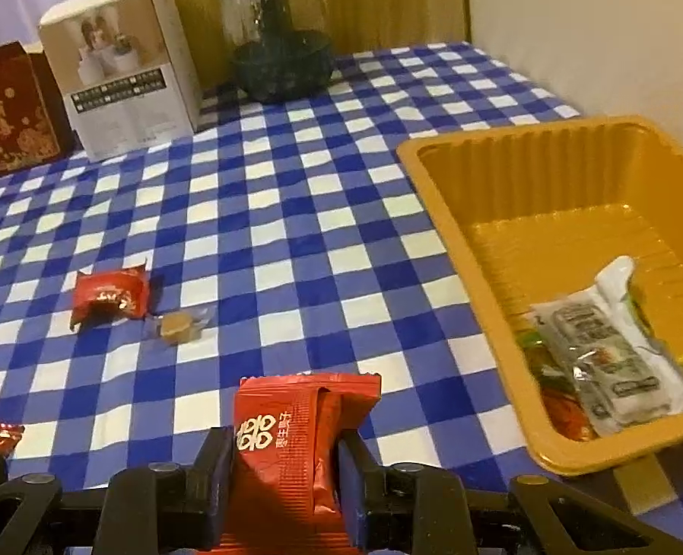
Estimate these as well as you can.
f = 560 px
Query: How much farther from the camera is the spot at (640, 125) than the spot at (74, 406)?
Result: It's 0.065m deeper.
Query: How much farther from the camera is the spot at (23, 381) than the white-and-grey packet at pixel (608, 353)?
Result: It's 0.085m deeper.
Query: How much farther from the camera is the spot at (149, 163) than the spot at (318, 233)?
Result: It's 0.145m deeper.
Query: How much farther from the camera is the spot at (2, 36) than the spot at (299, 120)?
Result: It's 0.699m deeper.
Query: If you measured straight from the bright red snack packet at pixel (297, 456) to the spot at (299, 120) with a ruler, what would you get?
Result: 0.530m or so.
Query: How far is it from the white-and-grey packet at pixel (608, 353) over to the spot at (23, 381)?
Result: The distance is about 0.370m.
